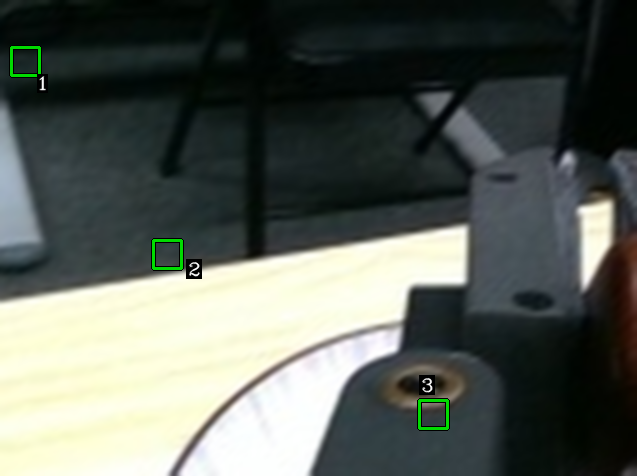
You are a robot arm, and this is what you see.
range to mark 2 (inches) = 54.6
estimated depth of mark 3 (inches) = 2.8
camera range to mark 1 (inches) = 69.4
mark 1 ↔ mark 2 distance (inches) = 22.1
